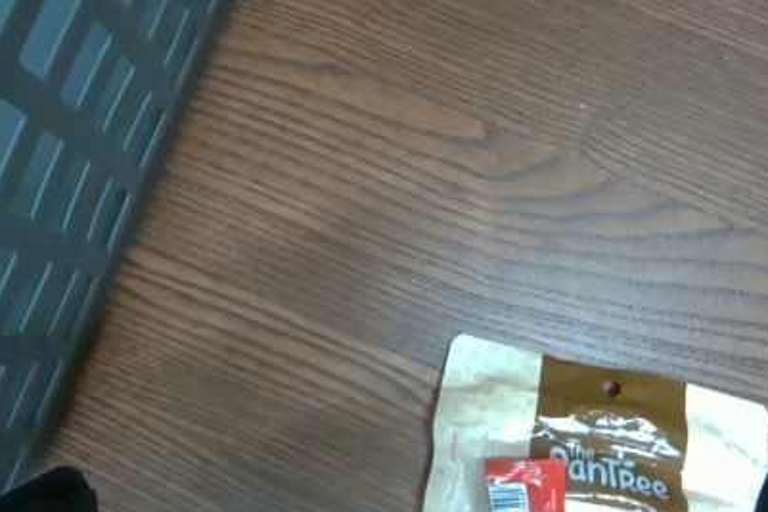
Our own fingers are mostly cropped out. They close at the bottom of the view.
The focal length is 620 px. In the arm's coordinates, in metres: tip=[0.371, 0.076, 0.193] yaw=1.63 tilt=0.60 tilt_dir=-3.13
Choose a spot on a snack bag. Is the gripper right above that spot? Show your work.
Snack bag: at (661, 443)
Where the gripper would land: (395, 418)
Gap right in the image ~ 0.119 m
Gap up in the image ~ -0.009 m
Image right, in the arm's axes = (cos(yaw), sin(yaw)) = (cos(1.63), sin(1.63)) = (-0.059, 0.998)
Image up, in the arm's axes = (-sin(yaw), cos(yaw)) = (-0.998, -0.059)
Move = gap right * image right + gap up * image up = 0.119 * (-0.059, 0.998) + (-0.009) * (-0.998, -0.059) = (0.002, 0.119) m
Target = tip + move = (0.371, 0.076) + (0.002, 0.119) = (0.373, 0.195) m
Distance to move = sqrt(0.002**2 + 0.119**2) = 0.119 m
Lined up (within 0.02 m)? 0.119 >= 0.02, so no
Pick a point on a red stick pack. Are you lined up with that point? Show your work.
Red stick pack: at (529, 482)
Where the gripper would land: (395, 418)
Gap right in the image ~ 0.056 m
Gap up in the image ~ -0.023 m
Image right, in the arm's axes = (cos(yaw), sin(yaw)) = (cos(1.63), sin(1.63)) = (-0.059, 0.998)
Image up, in the arm's axes = (-sin(yaw), cos(yaw)) = (-0.998, -0.059)
Move = gap right * image right + gap up * image up = 0.056 * (-0.059, 0.998) + (-0.023) * (-0.998, -0.059) = (0.020, 0.057) m
Target = tip + move = (0.371, 0.076) + (0.020, 0.057) = (0.391, 0.133) m
Distance to move = sqrt(0.020**2 + 0.057**2) = 0.060 m
Lined up (within 0.02 m)? 0.060 >= 0.02, so no
